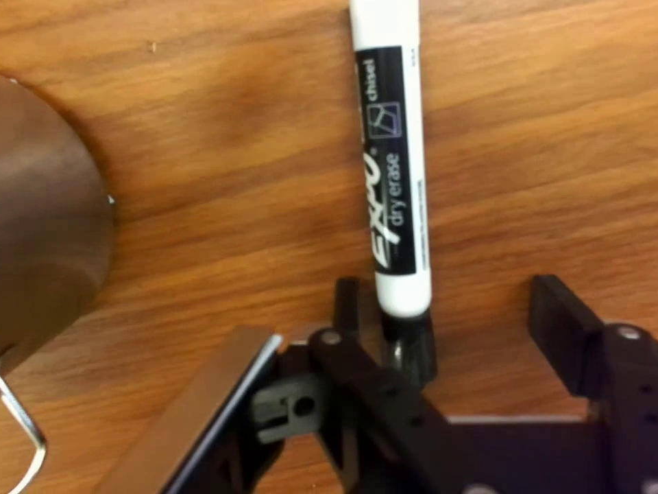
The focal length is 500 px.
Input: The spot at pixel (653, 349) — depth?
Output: 107 millimeters
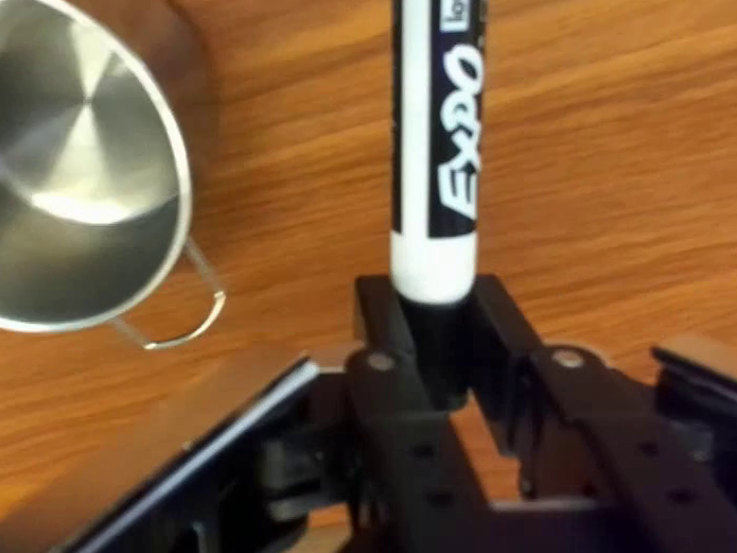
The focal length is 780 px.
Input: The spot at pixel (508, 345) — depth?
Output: 139 millimeters
